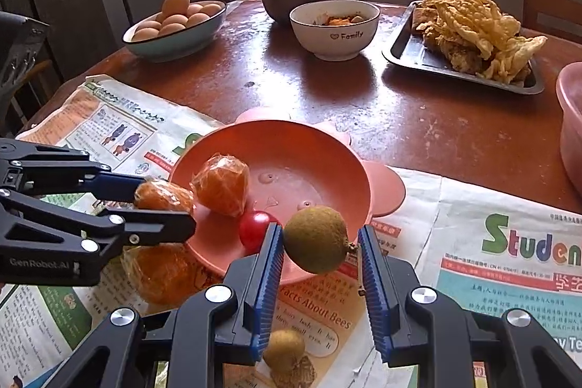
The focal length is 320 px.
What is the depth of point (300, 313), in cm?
17.2
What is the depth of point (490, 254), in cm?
18.7
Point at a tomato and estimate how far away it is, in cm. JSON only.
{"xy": [254, 229], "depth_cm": 19.1}
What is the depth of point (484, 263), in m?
0.184
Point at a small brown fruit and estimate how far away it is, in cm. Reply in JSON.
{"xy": [317, 239], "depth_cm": 11.5}
